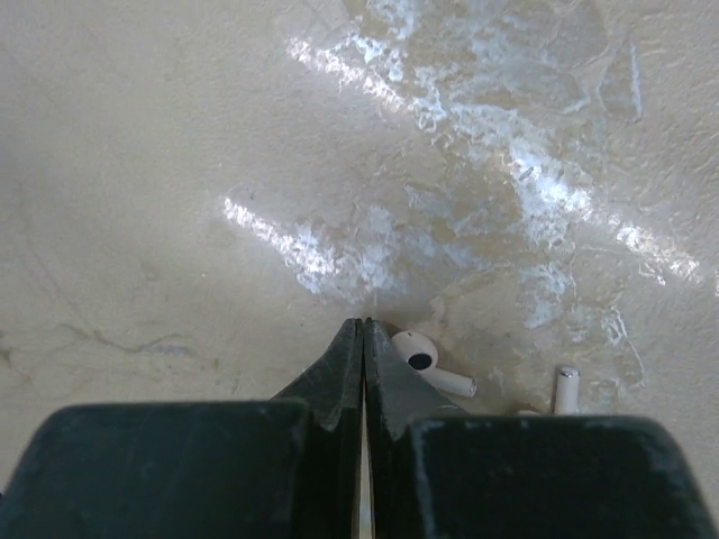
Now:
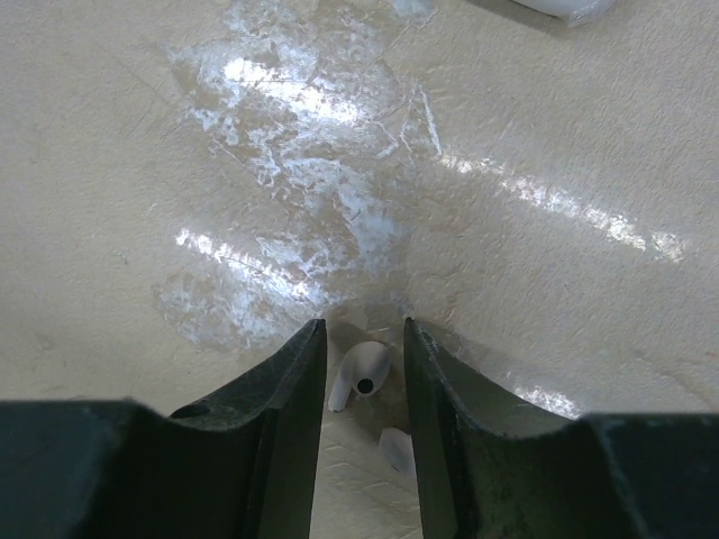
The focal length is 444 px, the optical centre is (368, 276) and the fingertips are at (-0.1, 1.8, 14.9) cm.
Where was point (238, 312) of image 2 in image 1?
[369, 266]
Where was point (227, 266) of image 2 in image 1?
[366, 214]
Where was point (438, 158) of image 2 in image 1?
[636, 121]
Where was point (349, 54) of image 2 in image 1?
out of view
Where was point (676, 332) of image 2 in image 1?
out of view
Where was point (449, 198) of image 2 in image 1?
[641, 167]
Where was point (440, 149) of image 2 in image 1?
[641, 111]
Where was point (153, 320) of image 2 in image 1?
[271, 263]
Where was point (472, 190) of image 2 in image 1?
[669, 161]
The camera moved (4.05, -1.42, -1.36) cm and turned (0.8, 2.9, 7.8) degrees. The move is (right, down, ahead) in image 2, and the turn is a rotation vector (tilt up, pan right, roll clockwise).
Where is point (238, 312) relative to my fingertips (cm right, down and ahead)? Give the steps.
Match in image 1: (369, 266)
Lens distortion: small
With the camera's turn undone = (369, 266) rotated by (-0.8, -2.9, -7.8) degrees = (346, 274)
Parallax in x = 346 − 238 = 108 px
Pixels from centre = 346 − 368 = -22 px
Depth = (focal length × move right − pixels from centre × move ahead) / parallax = (444 × 4.05 − (-22) × (-1.36)) / 108 = (1798.2 − 29.92) / 108 = 1768.28 / 108 = 16.4 cm
Right of the camera = (x − centre x) × depth / focal length = (238 − 368) × 16.4 / 444 = -4.8 cm
Down from the camera = (y − centre y) × depth / focal length = (312 − 276) × 16.4 / 444 = 1.3 cm
From the fingertips = (right, down, depth) − fingertips = (-4.8, 1.3, 16.4) − (-0.1, 1.8, 14.9) = (-4.7, -0.5, 1.5) cm
Between the fingers? maybe
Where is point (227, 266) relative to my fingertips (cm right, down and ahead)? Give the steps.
Match in image 1: (366, 214)
Lens distortion: small
With the camera's turn undone = (366, 214) rotated by (-0.8, -2.9, -7.8) degrees = (336, 223)
Parallax in x = 336 − 227 = 109 px
Pixels from centre = 336 − 368 = -32 px
Depth = (focal length × move right − pixels from centre × move ahead) / parallax = (444 × 4.05 − (-32) × (-1.36)) / 109 = (1798.2 − 43.52) / 109 = 1754.68 / 109 = 16.1 cm
Right of the camera = (x − centre x) × depth / focal length = (227 − 368) × 16.1 / 444 = -5.1 cm
Down from the camera = (y − centre y) × depth / focal length = (266 − 276) × 16.1 / 444 = -0.4 cm
From the fingertips = (right, down, depth) − fingertips = (-5.1, -0.4, 16.1) − (-0.1, 1.8, 14.9) = (-5.0, -2.2, 1.2) cm
Between the fingers? no
